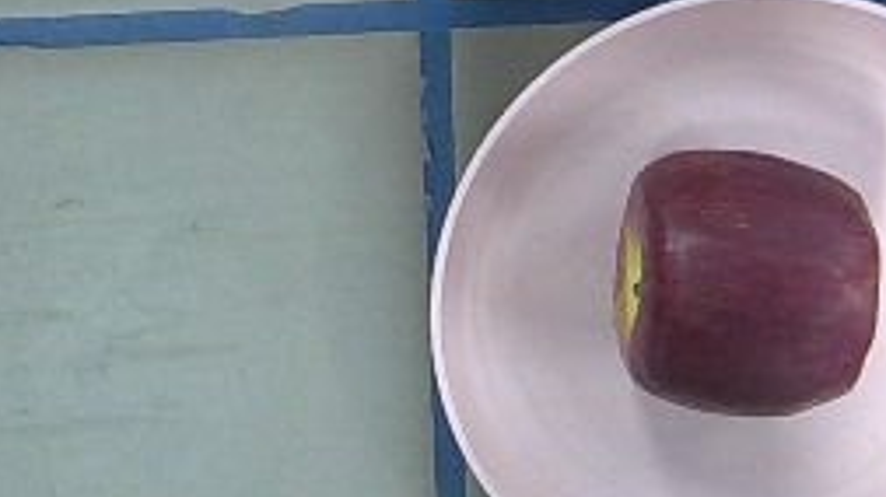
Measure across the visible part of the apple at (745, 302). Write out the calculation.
Real span ≈ 7.3 cm
Edges: (745, 152), (745, 414)
Span in pixels = 414 - 152 = 262 px
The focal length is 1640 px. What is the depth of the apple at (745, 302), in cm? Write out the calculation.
Distance from the camera = focal length × real span / span in pixels = 1640 × 7.3 / 262 = 45.7 cm
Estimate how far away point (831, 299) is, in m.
0.437
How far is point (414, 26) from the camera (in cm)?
51.1
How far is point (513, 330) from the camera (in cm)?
51.6
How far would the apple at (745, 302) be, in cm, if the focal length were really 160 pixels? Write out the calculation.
Distance from the camera = focal length × real span / span in pixels = 160 × 7.3 / 262 = 4.5 cm
